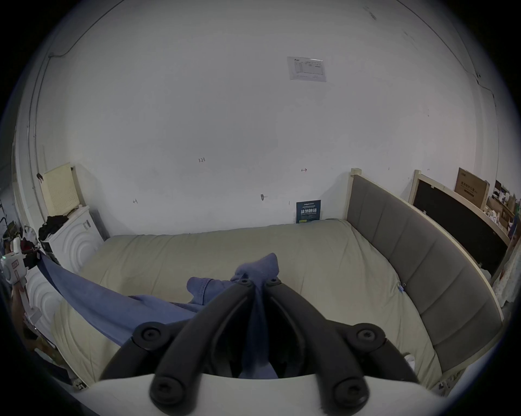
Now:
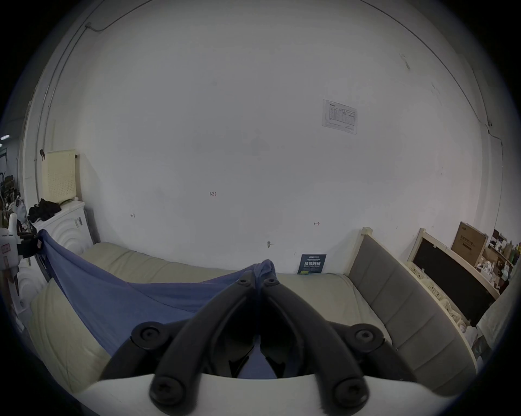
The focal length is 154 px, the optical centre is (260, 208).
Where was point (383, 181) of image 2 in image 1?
[364, 123]
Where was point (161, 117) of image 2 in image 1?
[142, 107]
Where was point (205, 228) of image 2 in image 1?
[201, 194]
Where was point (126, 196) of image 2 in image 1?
[125, 186]
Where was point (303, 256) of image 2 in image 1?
[298, 204]
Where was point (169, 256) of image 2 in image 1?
[174, 230]
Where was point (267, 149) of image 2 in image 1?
[242, 109]
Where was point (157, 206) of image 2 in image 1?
[155, 185]
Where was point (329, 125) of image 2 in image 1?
[297, 77]
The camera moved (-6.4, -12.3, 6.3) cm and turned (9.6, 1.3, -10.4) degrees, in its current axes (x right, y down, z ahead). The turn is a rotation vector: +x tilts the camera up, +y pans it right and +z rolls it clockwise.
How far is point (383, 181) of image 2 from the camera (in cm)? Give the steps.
Match in image 1: (364, 123)
Lens distortion: too large to triangulate
Depth by eye ≈ 80.6 cm
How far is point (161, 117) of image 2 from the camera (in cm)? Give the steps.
Match in image 1: (142, 107)
Lens distortion: too large to triangulate
Depth by eye ≈ 67.7 cm
